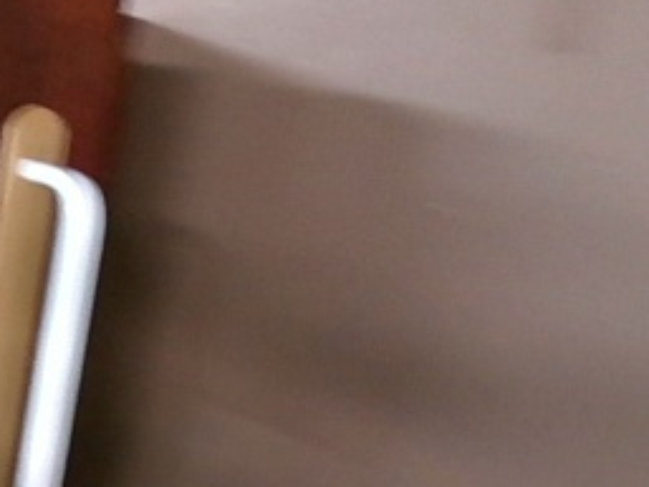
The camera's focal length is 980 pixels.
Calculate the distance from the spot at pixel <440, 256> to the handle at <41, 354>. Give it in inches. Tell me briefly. Around 7.0 inches.
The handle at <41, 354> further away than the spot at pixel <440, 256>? No.
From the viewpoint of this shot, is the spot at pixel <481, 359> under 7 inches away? No.
